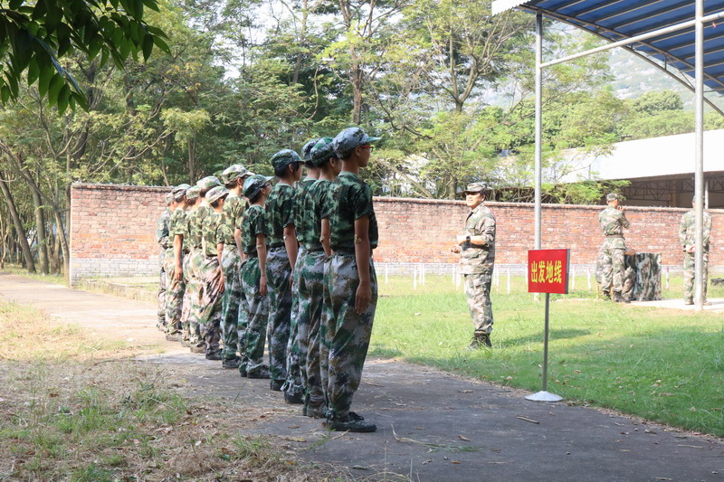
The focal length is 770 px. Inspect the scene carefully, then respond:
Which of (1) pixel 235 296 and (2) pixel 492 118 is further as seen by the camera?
(2) pixel 492 118

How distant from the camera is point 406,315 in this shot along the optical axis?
522 inches

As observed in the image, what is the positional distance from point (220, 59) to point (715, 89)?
17959 mm

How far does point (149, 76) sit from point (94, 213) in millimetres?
7589

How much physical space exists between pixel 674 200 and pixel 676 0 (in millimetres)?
29684

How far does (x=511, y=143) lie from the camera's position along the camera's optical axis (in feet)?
114

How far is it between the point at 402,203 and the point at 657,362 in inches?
643

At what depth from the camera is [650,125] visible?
219 ft

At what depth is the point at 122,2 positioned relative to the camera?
3424 mm

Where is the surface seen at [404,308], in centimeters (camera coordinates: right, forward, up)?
(78, 1418, -126)

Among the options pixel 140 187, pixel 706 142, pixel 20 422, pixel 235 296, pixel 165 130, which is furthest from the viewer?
pixel 706 142

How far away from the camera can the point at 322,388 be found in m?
5.54

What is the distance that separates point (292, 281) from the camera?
247 inches

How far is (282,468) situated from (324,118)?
26072 millimetres

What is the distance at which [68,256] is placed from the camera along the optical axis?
26047 millimetres

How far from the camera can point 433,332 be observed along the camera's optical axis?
10953 mm

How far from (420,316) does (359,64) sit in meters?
18.4

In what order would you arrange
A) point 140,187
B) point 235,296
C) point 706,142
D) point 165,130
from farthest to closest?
point 706,142 → point 165,130 → point 140,187 → point 235,296

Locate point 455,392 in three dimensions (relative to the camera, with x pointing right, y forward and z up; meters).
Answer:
(0.84, 6.83, -1.35)

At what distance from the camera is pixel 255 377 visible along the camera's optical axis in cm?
746

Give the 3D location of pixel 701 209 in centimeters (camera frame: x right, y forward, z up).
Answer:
(596, 1342, 56)

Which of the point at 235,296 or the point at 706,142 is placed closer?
the point at 235,296

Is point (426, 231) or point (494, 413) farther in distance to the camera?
point (426, 231)
